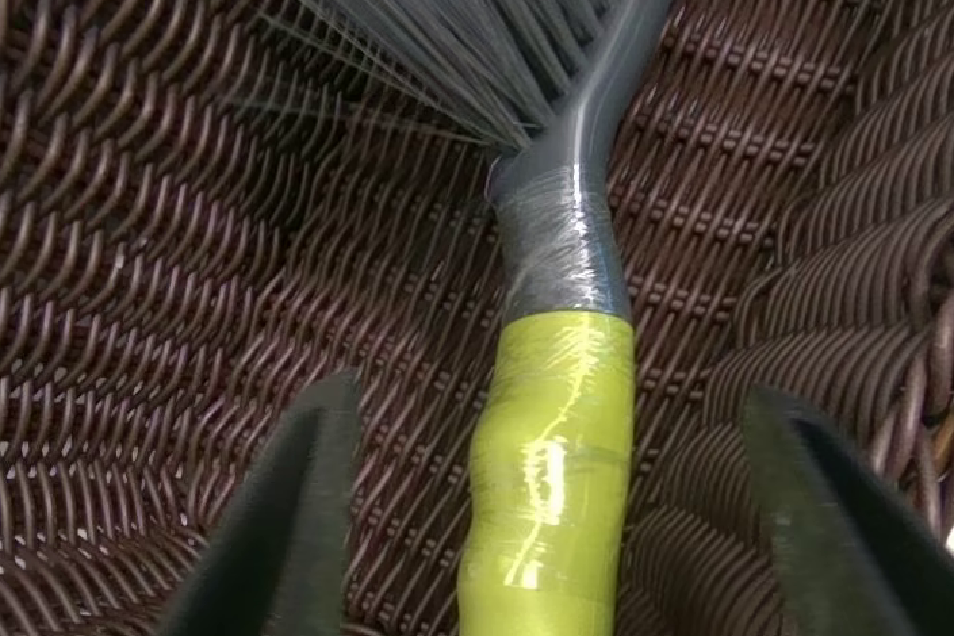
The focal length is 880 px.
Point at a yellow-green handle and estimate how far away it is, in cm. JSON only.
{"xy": [540, 579], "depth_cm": 14.8}
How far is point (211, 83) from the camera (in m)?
0.208
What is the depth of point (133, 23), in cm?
18.6
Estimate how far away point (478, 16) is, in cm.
15.4
